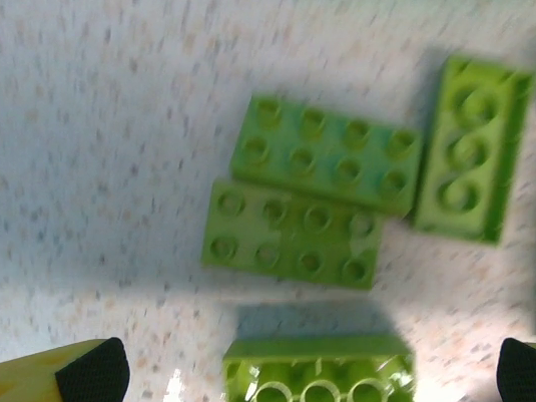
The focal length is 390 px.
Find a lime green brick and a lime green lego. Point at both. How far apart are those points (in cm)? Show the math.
Lime green brick: pixel (484, 95), depth ~ 13.9 cm
Lime green lego: pixel (320, 391), depth ~ 13.5 cm
Offset across the image ~ 12.0 cm
Depth offset = 13.9 - 13.5 = 0.4 cm
Total distance = sqrt(offset across the image**2 + depth offset**2) = sqrt(12.0**2 + 0.4**2) = 12.0 cm
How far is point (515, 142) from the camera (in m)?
0.139
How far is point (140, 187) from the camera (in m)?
0.151
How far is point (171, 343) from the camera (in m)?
0.152
